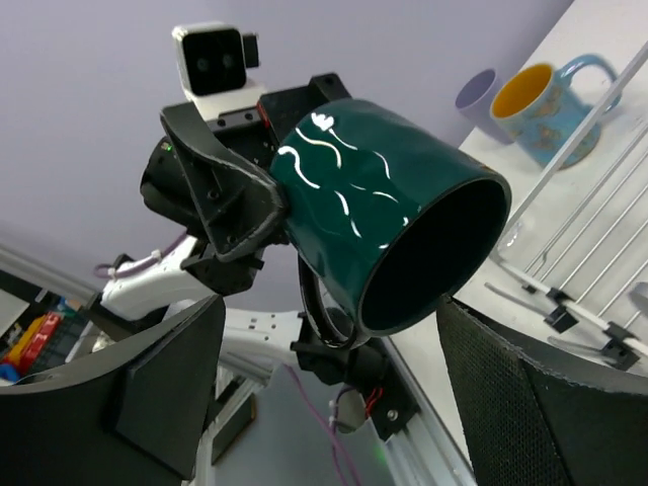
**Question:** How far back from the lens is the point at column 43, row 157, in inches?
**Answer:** ~25.0 inches.

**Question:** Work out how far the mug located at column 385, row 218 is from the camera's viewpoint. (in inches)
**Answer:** ~5.6 inches.

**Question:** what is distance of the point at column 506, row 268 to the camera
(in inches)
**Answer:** ~16.6 inches.

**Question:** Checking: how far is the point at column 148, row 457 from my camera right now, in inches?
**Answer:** ~3.5 inches.

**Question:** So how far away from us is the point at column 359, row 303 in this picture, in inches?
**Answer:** ~5.9 inches.

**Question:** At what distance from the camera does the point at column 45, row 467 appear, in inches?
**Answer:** ~2.4 inches.

